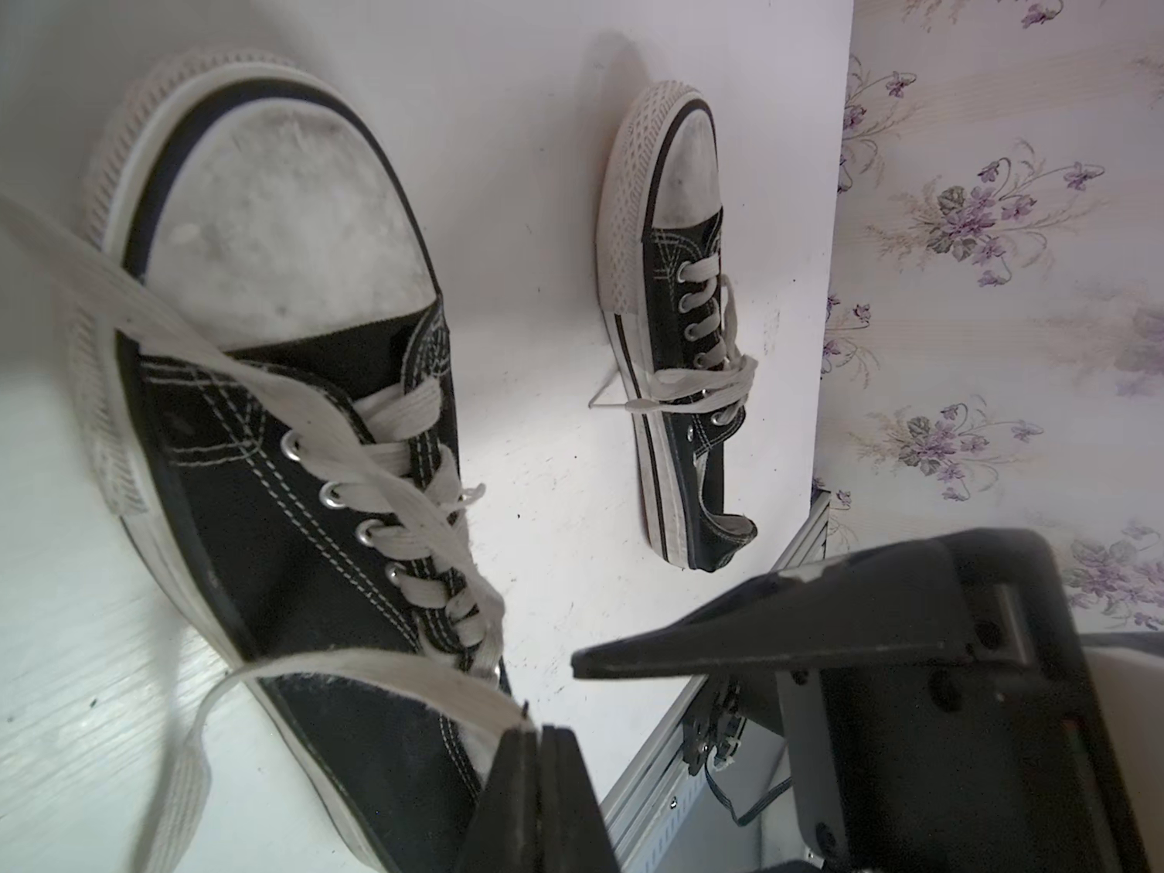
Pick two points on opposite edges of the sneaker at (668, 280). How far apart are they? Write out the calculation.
True size: about 24.6 cm
Opposite edges: (639, 97), (716, 569)
Size in the image = sqrt((716 - 639)^2 + (569 - 97)^2) = 478 px
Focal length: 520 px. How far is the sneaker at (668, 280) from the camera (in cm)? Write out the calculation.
Depth = focal length * true size / size in the image = 520 * 24.6 / 478 = 26.8 cm
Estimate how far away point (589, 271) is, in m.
0.249
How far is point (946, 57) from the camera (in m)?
0.508
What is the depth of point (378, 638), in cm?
16.2
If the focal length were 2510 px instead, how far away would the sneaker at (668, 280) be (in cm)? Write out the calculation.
Depth = focal length * true size / size in the image = 2510 * 24.6 / 478 = 129.2 cm
